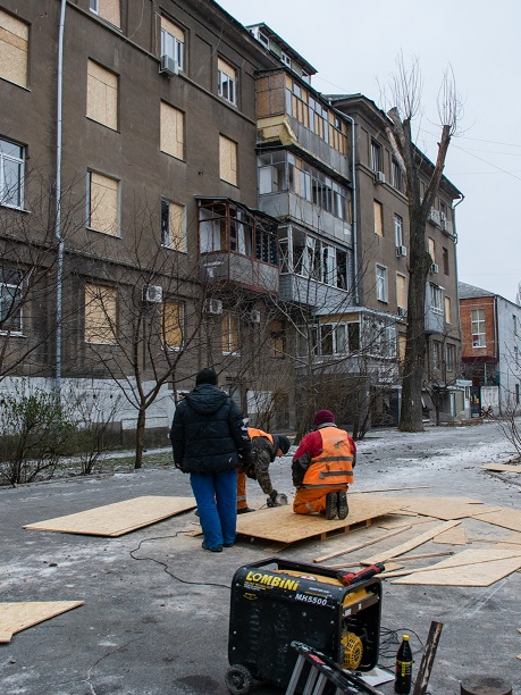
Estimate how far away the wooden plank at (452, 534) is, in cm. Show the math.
Edges: (434, 542), (464, 528)
Physical span ≈ 35.8 cm
Apparent span = √((464 - 434)² + (542 - 528)²) = 33 px
Focal length ≈ 700 px
Depth = focal length · physical span / apparent span = 700 · 35.8 / 33 = 759.4 cm
